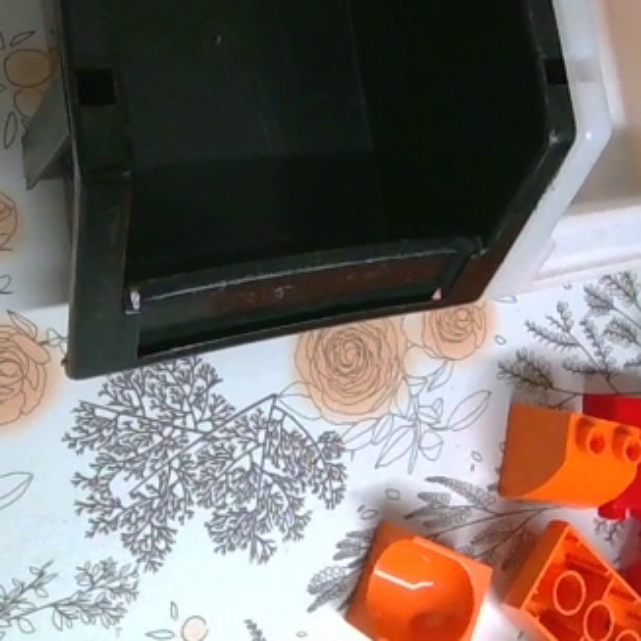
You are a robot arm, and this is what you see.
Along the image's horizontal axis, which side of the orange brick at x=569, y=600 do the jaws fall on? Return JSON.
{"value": "left"}

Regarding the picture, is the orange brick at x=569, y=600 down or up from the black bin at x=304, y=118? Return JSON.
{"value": "down"}

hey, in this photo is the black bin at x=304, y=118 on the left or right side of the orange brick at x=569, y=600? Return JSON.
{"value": "left"}

